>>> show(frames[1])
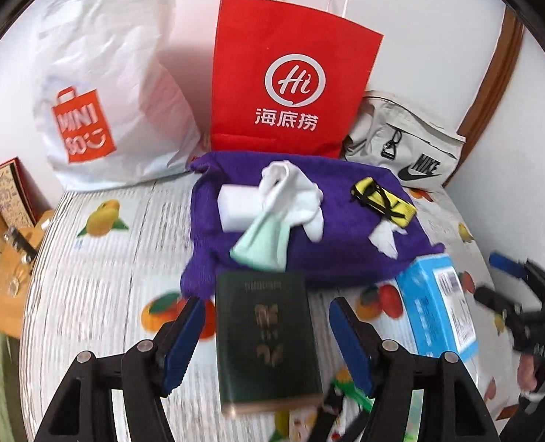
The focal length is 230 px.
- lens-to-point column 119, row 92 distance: 16.7 centimetres
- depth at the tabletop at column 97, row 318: 17.5 centimetres
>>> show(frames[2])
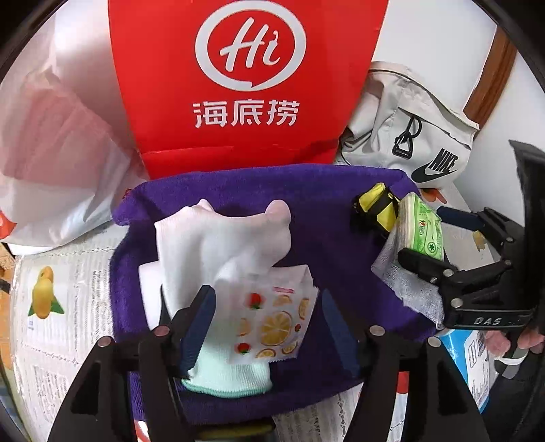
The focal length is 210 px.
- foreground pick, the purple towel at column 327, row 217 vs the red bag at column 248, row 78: the red bag
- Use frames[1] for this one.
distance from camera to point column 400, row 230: 33.3 centimetres
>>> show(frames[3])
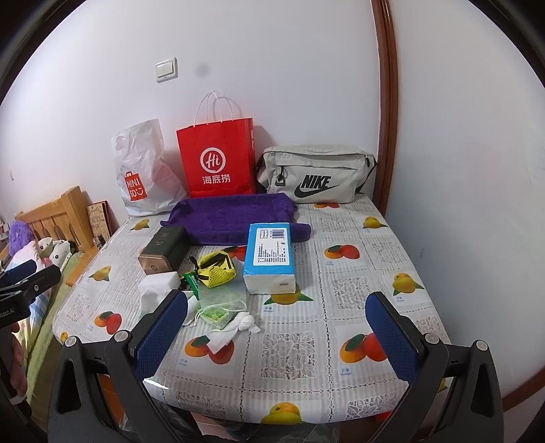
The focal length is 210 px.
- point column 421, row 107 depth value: 43.8 centimetres
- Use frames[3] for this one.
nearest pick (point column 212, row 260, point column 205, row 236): point column 212, row 260
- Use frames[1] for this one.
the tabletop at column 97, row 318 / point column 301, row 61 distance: 40.1 centimetres
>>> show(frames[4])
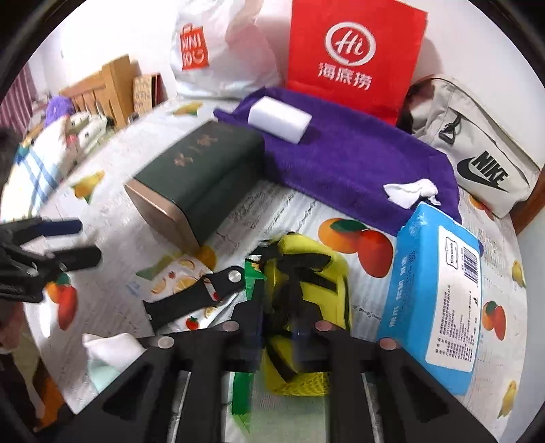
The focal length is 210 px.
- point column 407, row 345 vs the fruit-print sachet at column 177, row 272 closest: point column 407, row 345
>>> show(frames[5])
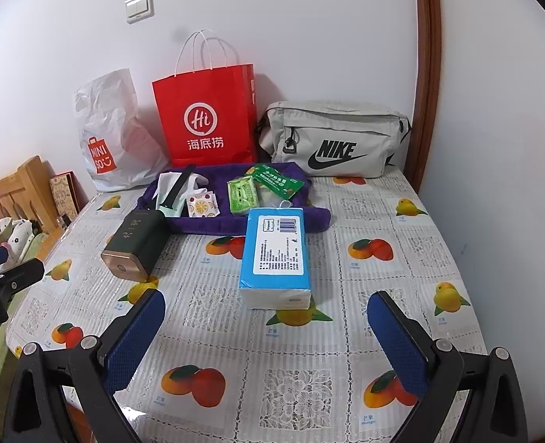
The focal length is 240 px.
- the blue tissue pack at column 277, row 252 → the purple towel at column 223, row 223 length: 14.3 centimetres
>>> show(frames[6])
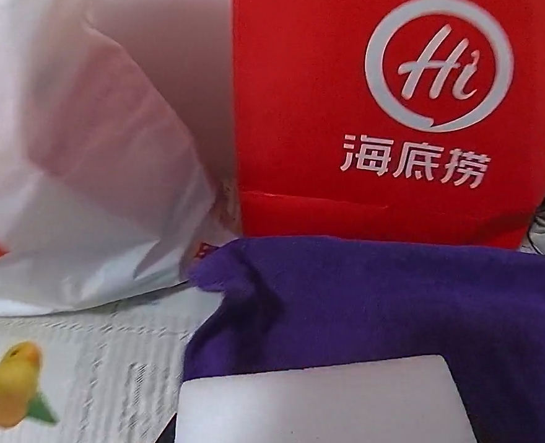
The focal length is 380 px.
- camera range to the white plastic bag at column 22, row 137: 13.1 centimetres
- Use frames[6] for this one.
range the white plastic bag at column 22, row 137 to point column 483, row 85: 23.0 centimetres
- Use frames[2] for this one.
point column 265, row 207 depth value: 21.5 centimetres
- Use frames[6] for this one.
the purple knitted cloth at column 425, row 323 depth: 23.2 centimetres
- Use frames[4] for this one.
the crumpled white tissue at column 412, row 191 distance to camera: 23.1 centimetres
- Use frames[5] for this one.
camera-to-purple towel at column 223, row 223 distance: 42.4 centimetres
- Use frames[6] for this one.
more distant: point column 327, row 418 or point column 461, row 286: point column 461, row 286
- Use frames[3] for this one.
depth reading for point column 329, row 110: 63.9 centimetres
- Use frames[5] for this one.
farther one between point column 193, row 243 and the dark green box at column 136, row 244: point column 193, row 243
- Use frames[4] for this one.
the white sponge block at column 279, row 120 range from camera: 25.5 centimetres
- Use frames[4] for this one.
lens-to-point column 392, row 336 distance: 11.7 centimetres
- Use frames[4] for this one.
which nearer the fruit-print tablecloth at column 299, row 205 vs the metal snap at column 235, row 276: the metal snap
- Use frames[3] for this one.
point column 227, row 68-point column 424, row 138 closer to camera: point column 424, row 138
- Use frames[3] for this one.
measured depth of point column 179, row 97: 59.1 centimetres
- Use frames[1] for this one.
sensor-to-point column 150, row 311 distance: 19.9 centimetres
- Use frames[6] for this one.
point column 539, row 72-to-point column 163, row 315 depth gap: 6.7 centimetres
